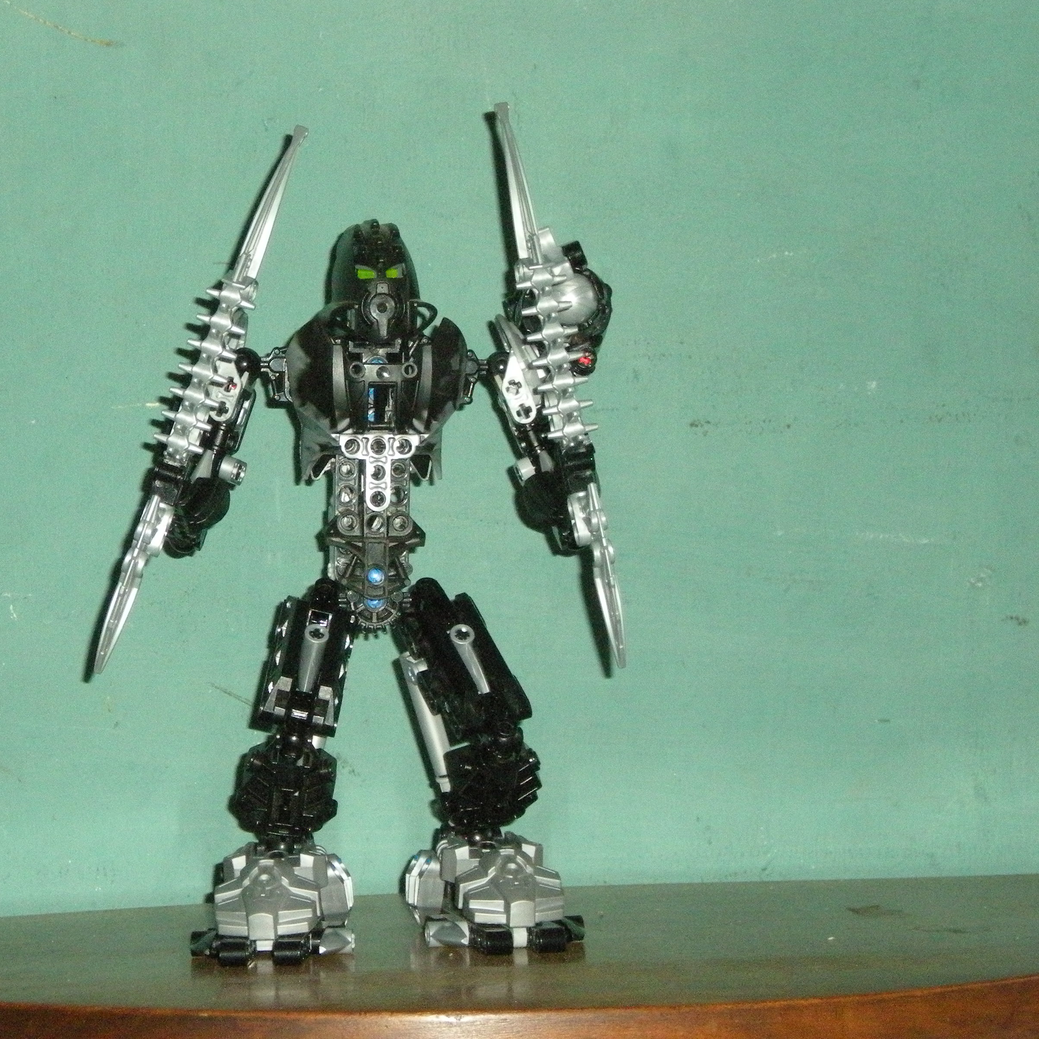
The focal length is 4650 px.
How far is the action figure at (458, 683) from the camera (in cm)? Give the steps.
Edge pixels: (301, 128), (323, 956)
Real size ≈ 25.5 cm
Size in pixels = √((323 - 301)² + (956 - 128)²) = 828 px
Distance = focal length × real size / size in pixels = 4650 × 25.5 / 828 = 143.2 cm
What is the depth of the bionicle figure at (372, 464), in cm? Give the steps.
Edge pixels: (302, 128), (323, 956)
Real size ≈ 25.5 cm
Size in pixels = √((323 - 302)² + (956 - 128)²) = 828 px
Distance = focal length × real size / size in pixels = 4650 × 25.5 / 828 = 143.2 cm
